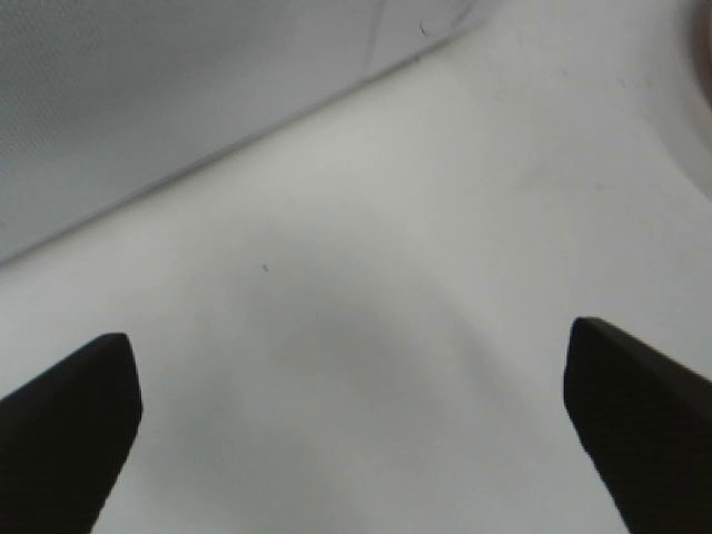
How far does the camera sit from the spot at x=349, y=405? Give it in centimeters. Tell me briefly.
The spot at x=349, y=405 sits 23.8 centimetres from the camera.
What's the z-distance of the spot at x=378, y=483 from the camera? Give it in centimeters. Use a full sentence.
The estimated depth of the spot at x=378, y=483 from the camera is 22.7 centimetres.
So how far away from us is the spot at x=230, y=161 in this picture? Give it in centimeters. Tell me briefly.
The spot at x=230, y=161 is at a depth of 26.9 centimetres.
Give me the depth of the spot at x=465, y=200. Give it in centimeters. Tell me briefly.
The camera depth at the spot at x=465, y=200 is 27.7 centimetres.
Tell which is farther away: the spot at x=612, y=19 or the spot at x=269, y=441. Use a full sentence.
Of the two, the spot at x=612, y=19 and the spot at x=269, y=441, the farther is the spot at x=612, y=19.
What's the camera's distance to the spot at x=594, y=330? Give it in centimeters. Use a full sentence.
From the lens, the spot at x=594, y=330 is about 11.0 centimetres away.
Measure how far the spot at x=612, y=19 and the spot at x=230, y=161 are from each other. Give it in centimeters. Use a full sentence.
A string stretched from the spot at x=612, y=19 to the spot at x=230, y=161 would measure 24.5 centimetres.
